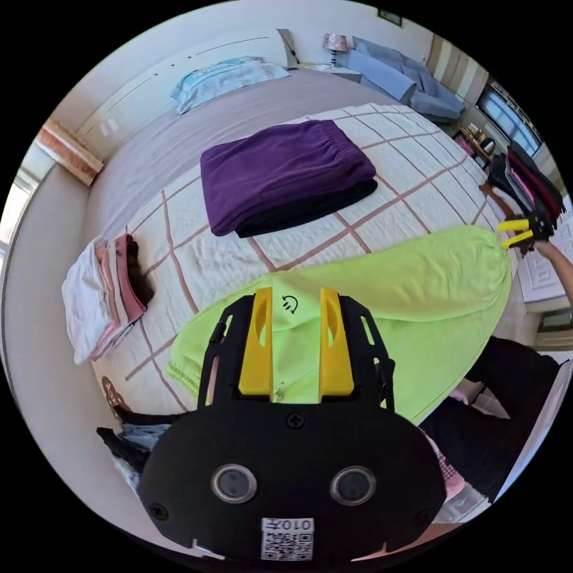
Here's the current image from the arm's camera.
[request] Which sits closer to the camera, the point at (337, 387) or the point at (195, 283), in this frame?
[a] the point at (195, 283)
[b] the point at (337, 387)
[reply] b
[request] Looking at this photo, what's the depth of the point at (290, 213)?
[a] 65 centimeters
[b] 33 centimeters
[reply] b
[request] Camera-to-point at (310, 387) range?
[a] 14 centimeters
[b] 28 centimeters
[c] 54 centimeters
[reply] b
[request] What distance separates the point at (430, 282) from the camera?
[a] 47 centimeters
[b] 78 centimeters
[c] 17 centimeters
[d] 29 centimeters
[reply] d
